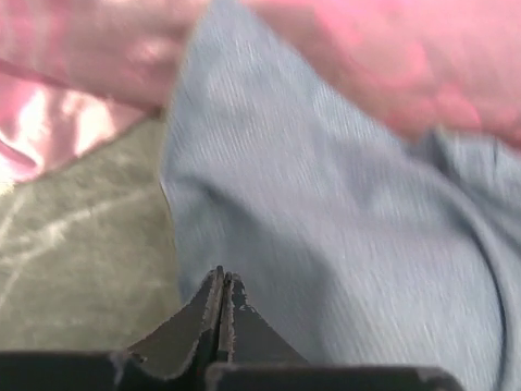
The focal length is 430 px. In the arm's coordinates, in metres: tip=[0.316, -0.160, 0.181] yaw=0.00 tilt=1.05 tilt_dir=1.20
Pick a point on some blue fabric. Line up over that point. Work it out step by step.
Blue fabric: pixel (381, 249)
Spot straight below the gripper: (106, 266)
Gap right in the image ≈ 0.062 m
Gap up in the image ≈ 0.012 m
Image right, in the arm's axes = (cos(yaw), sin(yaw)) = (cos(0.00), sin(0.00)) = (1.000, 0.000)
Image up, in the arm's axes = (-sin(yaw), cos(yaw)) = (0.000, 1.000)
Move = gap right × image right + gap up × image up = 0.062 × (1.000, 0.000) + 0.012 × (0.000, 1.000) = (0.062, 0.012) m
Goal = tip + move = (0.316, -0.160) + (0.062, 0.012) = (0.378, -0.148) m
Distance to move = √(0.062² + 0.012²) = 0.063 m
Lined up before the move (within 0.02 m)? 0.063 ≥ 0.02, so no
